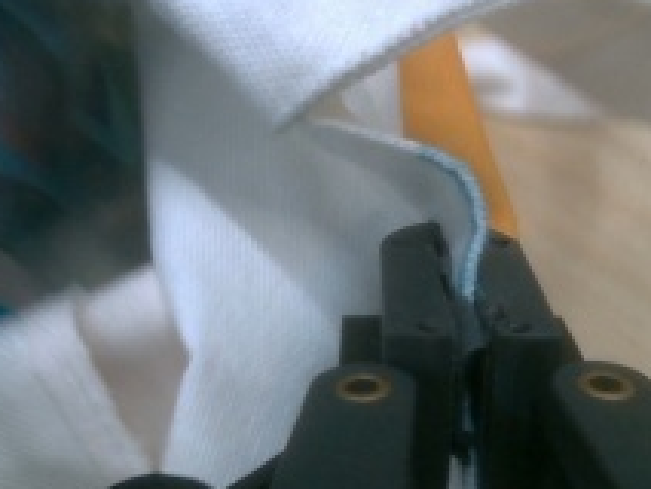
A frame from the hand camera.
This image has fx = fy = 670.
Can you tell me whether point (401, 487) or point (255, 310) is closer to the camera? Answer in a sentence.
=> Between point (255, 310) and point (401, 487), the nearer to the camera turns out to be point (401, 487).
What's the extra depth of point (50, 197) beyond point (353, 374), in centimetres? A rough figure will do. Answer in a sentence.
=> The camera's distance to point (50, 197) is greater than its distance to point (353, 374) by 9 centimeters.
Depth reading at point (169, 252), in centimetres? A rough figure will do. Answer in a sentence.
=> The distance between the lens and point (169, 252) is 12 centimeters.
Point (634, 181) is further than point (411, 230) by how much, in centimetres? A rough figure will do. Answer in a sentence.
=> Taking point (411, 230) as the reference, point (634, 181) is farther away by 6 centimeters.
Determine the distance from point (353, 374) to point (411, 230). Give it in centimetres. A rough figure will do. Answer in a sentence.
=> As the crow flies, point (353, 374) to point (411, 230) is 4 centimeters.
